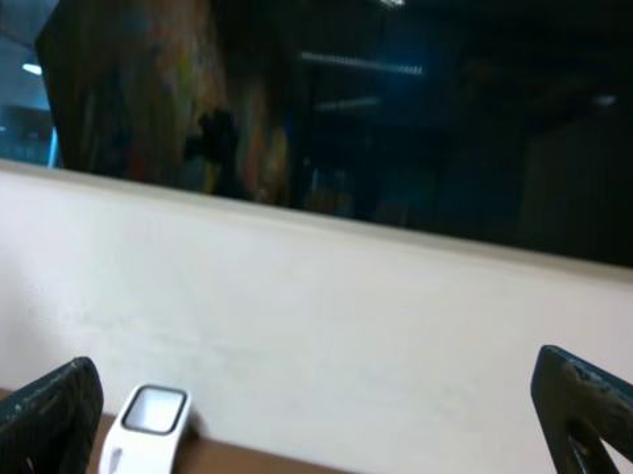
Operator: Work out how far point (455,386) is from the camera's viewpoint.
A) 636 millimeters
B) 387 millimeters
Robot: A
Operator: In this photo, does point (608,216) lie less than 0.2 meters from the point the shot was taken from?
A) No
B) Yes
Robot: A
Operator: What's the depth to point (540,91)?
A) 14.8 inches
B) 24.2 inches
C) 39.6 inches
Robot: B
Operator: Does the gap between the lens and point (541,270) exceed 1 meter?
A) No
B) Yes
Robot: A
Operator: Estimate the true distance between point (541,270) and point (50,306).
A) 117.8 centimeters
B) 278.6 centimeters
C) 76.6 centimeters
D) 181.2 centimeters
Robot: C
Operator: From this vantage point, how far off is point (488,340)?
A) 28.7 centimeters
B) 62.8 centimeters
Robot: B
